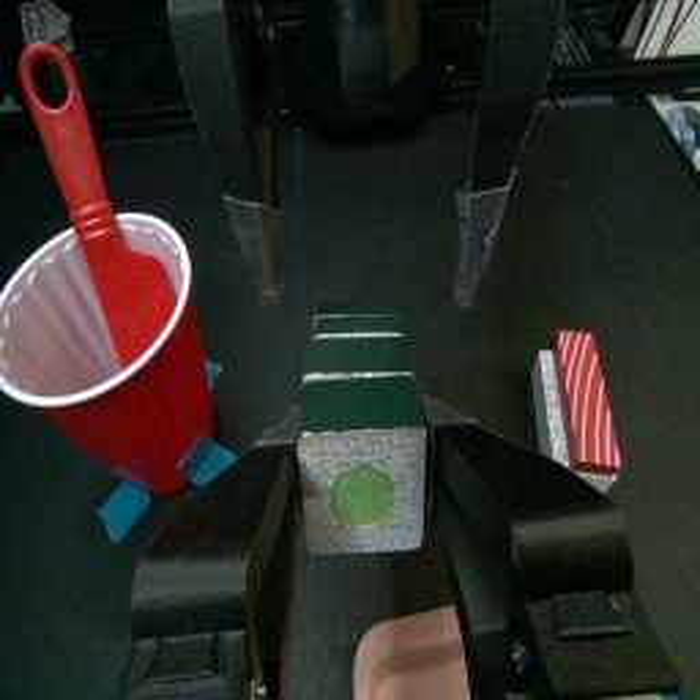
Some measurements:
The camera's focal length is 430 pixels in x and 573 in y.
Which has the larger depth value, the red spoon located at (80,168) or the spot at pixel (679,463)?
Comparing how far the red spoon located at (80,168) and the spot at pixel (679,463) are from the camera, the farther is the spot at pixel (679,463).
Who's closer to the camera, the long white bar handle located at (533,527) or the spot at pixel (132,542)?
There isn't a long white bar handle in this view.
